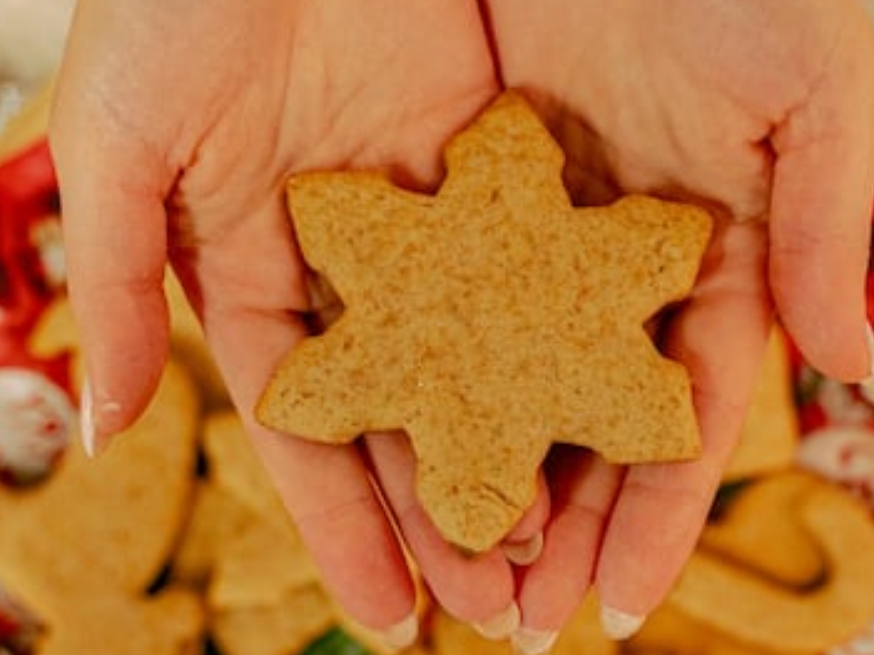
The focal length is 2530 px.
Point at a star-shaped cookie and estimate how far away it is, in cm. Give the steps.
Position in the image: (491, 322)
Endpoints: (302, 342), (681, 297)
Size in pixels = √((681 − 302)² + (342 − 297)²) = 382 px
Actual size ≈ 8.7 cm
Depth = focal length × actual size / size in pixels = 2530 × 8.7 / 382 = 57.6 cm
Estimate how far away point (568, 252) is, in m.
0.58
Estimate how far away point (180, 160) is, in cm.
57.9
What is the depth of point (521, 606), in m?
0.60
